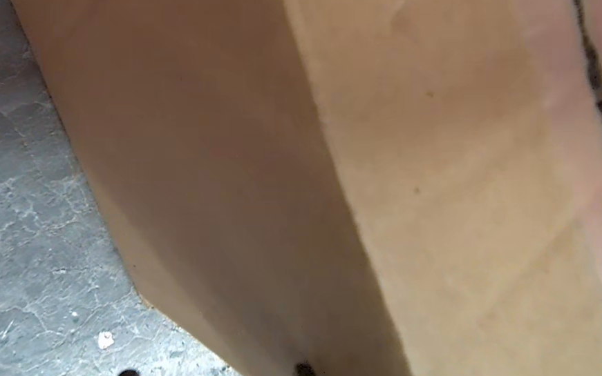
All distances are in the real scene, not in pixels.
The point at (453, 204) and the point at (296, 83) are 32 millimeters apart.
Of the point at (164, 372) and the point at (432, 202), the camera is closer to the point at (432, 202).
From where the picture was taken, the point at (453, 204) is about 78 millimeters away.
Between the point at (576, 99) and the point at (296, 83), the greater distance from the camera belongs to the point at (576, 99).
For the point at (513, 287) versus the point at (16, 62), the deeper object is the point at (16, 62).
The actual distance between the point at (164, 372) and the point at (513, 287) is close to 181 millimeters.
The direct distance between the point at (432, 202) and the point at (16, 62) works out to 177 millimeters.
